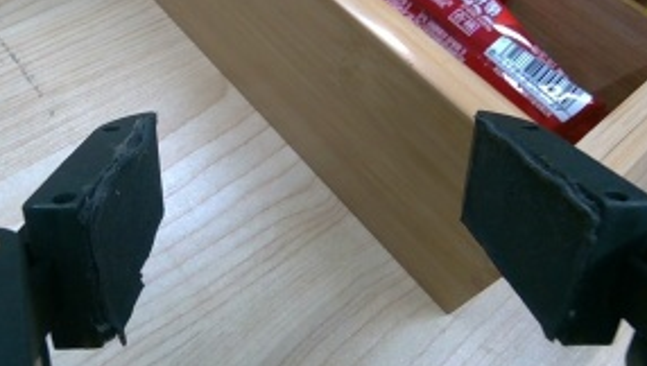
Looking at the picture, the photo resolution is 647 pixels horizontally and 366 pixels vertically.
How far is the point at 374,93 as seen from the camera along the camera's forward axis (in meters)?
0.139

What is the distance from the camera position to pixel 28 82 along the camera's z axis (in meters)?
0.185

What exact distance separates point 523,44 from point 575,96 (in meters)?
0.023

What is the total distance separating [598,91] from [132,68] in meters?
0.175

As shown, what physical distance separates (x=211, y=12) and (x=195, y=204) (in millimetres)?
75

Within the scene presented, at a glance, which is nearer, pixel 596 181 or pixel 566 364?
pixel 596 181

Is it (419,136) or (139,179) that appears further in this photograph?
(419,136)

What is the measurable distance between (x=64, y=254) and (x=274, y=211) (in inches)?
4.31

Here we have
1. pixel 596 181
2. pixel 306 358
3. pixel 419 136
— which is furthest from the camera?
pixel 306 358

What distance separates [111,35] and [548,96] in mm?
174

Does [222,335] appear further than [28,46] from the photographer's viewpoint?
No

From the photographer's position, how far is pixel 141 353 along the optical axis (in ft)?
0.476

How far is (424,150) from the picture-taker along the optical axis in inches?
5.33

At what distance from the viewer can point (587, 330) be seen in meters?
0.080

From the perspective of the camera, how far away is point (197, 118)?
191 millimetres

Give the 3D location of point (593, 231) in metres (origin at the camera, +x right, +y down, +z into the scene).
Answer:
(0.038, 0.007, 0.074)

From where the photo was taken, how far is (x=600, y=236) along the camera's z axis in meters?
0.074

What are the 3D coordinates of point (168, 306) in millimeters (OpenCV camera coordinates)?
(-49, 39, 154)

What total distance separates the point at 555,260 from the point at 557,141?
23 mm

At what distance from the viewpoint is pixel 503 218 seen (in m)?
0.094

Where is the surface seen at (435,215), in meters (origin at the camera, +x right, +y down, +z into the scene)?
(0.032, 0.009, 0.147)

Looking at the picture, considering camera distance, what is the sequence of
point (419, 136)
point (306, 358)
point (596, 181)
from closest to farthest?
point (596, 181), point (419, 136), point (306, 358)

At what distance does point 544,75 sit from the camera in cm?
16.0
